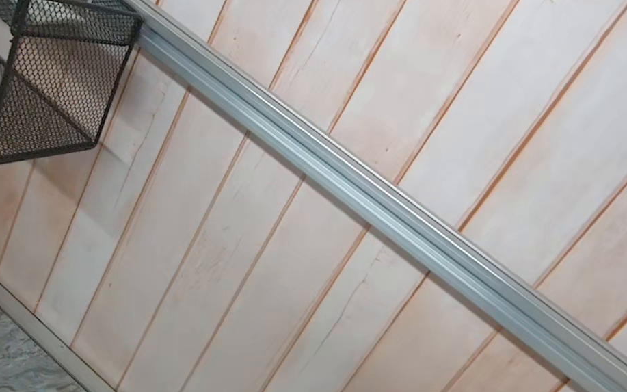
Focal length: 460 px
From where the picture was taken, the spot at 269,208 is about 45.8 centimetres away.
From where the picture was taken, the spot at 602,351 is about 35.0 centimetres away.
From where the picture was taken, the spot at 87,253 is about 54.5 centimetres away.
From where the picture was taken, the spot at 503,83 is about 37.0 centimetres away.
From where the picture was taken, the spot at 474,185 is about 39.3 centimetres away.
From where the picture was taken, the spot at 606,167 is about 35.1 centimetres away.
